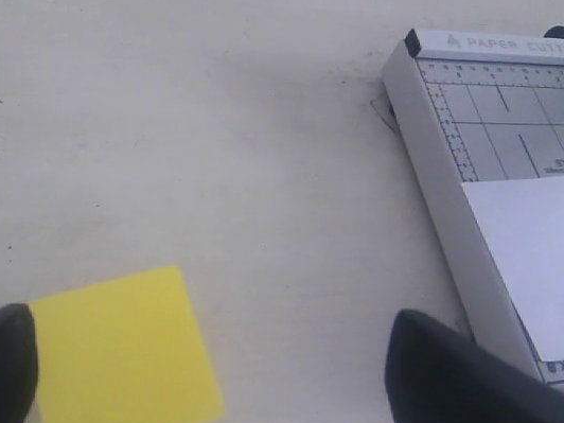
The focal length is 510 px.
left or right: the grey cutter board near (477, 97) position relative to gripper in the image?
right

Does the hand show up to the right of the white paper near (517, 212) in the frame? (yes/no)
no

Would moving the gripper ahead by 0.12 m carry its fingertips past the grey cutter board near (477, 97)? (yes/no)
no

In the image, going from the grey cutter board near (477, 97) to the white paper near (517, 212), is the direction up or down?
down

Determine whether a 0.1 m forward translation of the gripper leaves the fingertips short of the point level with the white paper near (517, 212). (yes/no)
yes

